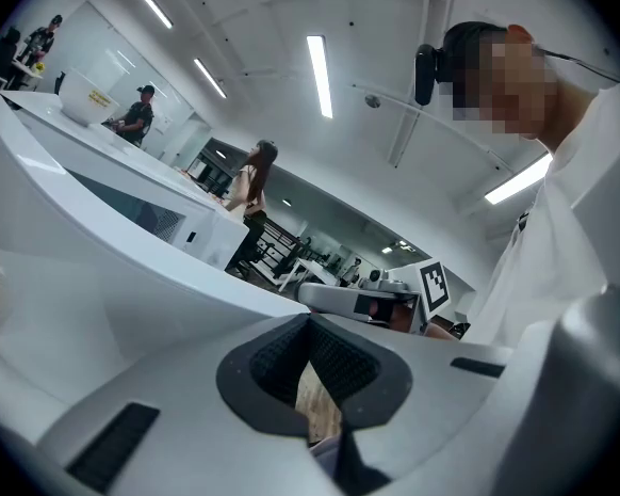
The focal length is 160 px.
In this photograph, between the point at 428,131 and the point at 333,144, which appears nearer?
the point at 428,131

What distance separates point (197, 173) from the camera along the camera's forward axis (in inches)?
111.13

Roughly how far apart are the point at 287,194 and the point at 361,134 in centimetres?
256.6

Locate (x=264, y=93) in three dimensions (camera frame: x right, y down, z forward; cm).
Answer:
(-106.5, -360.0, 274.2)

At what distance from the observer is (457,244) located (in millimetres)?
2649

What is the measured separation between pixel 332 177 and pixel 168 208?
3.361 meters

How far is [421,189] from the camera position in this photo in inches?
107.72

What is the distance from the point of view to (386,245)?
417.9 centimetres

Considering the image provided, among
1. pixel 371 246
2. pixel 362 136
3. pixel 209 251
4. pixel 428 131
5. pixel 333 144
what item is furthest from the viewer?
pixel 371 246

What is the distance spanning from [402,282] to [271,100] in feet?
15.011

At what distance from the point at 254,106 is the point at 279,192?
259.3 cm

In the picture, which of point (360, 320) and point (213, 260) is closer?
point (360, 320)

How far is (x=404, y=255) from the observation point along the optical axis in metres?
4.114

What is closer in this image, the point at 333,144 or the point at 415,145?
the point at 415,145

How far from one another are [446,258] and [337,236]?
2717mm

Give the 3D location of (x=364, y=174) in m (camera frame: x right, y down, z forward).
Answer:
(1.127, -1.493, 2.995)

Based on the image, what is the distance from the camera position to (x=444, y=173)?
2.229 meters

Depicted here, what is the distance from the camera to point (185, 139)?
3.483m

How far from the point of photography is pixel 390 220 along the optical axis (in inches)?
117.51

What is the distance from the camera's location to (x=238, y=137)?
3609 millimetres

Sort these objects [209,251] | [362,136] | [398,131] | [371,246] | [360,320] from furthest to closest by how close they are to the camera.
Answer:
1. [371,246]
2. [362,136]
3. [398,131]
4. [209,251]
5. [360,320]

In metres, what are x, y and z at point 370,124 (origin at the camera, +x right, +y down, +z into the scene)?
(1.099, -2.218, 2.338)

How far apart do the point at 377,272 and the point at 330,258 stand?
14.253ft
